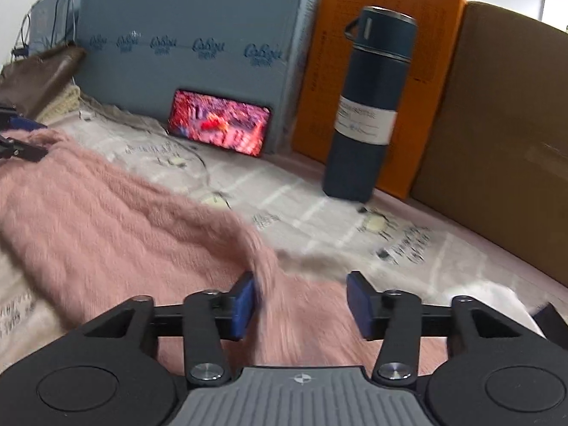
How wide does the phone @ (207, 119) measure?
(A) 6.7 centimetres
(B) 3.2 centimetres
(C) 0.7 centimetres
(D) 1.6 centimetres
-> A
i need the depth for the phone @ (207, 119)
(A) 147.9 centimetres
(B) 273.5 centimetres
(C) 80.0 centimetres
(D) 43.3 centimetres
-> D
